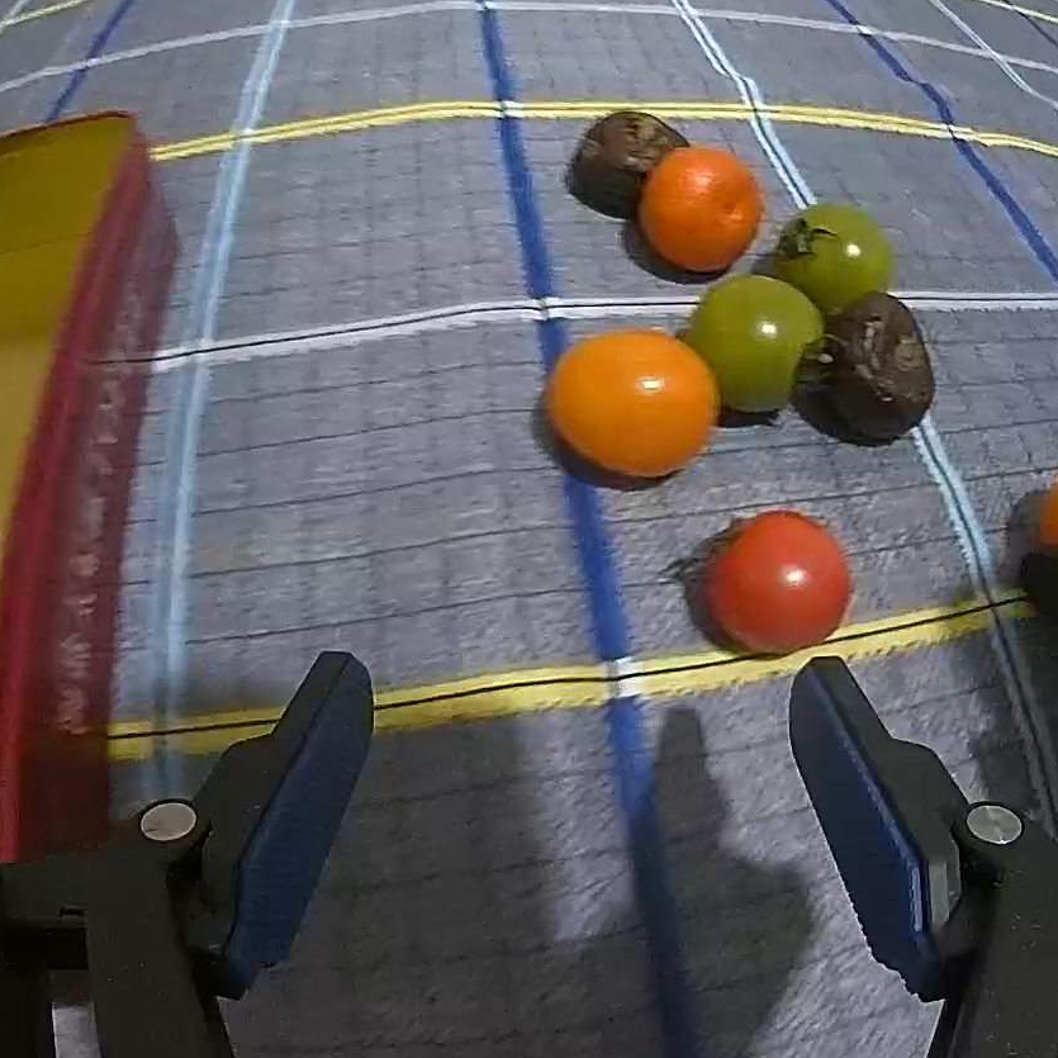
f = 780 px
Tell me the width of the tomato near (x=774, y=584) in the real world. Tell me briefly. Best guess: 1.2 inches.
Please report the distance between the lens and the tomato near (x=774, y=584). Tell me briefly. Roughly 6.0 inches from the viewpoint.
